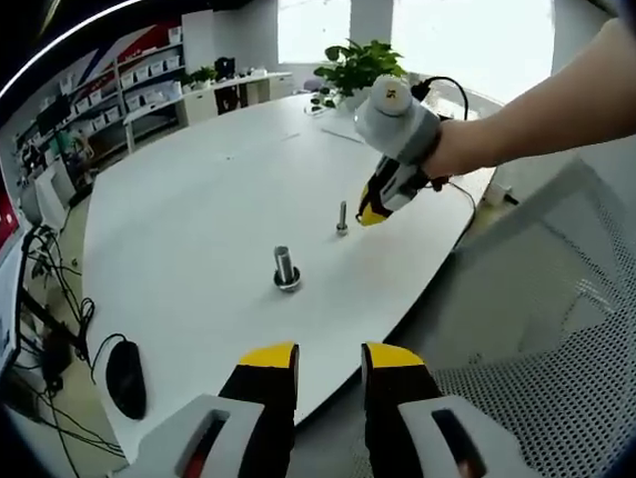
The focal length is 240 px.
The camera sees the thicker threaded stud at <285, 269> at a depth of 28.8 cm.
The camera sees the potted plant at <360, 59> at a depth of 80.0 cm.
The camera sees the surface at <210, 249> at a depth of 36.8 cm.
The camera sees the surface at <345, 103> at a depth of 91.2 cm.
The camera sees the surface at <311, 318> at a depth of 28.4 cm.
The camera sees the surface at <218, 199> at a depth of 46.8 cm.
